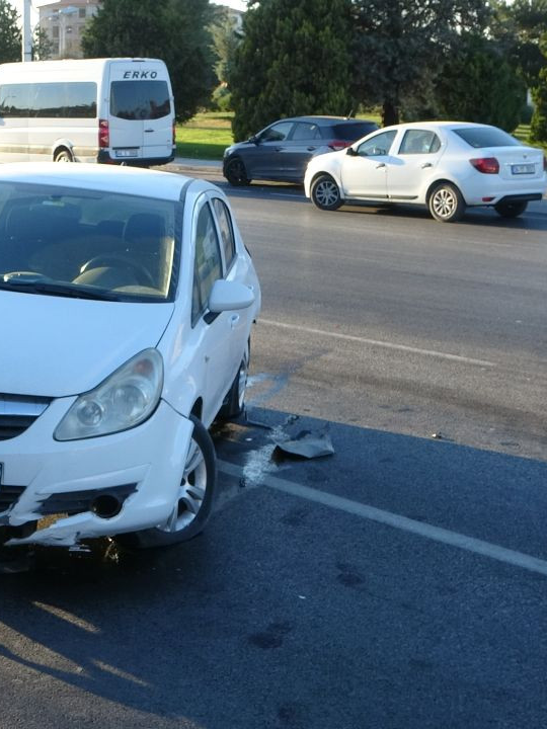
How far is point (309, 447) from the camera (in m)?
6.680
